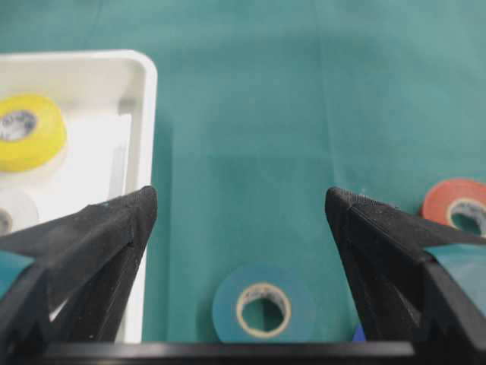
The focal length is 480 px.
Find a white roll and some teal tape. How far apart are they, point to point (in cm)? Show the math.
White roll: pixel (19, 214), depth ≈ 36.4 cm
Teal tape: pixel (255, 281), depth ≈ 34.2 cm
Gap in the image plane ≈ 18.3 cm
Depth gap = 36.4 − 34.2 = 2.2 cm
Distance = √(gap in the image plane² + depth gap²) = √(18.3² + 2.2²) = 18.4 cm
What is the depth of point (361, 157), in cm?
42.7
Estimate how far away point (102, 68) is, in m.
0.44
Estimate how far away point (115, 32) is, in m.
0.51
